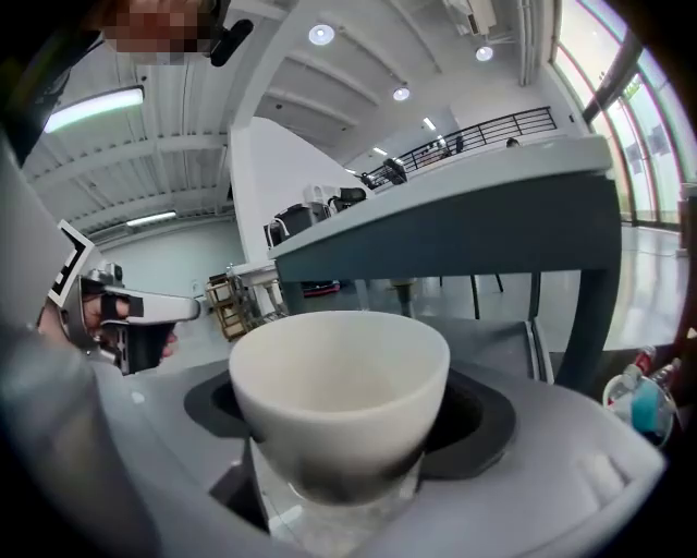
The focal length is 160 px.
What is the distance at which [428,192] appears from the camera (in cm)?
15.1

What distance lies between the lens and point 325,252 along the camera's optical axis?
0.31 meters

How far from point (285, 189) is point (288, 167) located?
0.52 meters

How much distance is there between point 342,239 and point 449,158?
6.52 m

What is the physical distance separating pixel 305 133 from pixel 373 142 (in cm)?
278.2

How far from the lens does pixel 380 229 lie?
0.21 metres

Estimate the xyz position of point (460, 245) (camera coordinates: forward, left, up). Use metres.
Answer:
(0.147, -0.118, 0.030)

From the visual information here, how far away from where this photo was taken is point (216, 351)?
1.51 meters

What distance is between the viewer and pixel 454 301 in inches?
34.21

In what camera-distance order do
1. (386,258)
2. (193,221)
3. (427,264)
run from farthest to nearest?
(193,221) > (386,258) > (427,264)

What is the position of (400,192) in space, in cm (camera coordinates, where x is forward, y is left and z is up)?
(17.2, -6.4, 9.4)

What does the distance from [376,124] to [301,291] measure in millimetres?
7895

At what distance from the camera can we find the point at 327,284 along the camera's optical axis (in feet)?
5.71

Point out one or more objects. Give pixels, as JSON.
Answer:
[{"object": "white ceramic cup", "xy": [340, 381]}]

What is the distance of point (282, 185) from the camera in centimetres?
278.8

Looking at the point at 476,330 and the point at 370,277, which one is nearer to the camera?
the point at 370,277

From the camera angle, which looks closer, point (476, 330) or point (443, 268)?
point (443, 268)

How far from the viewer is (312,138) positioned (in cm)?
568.3
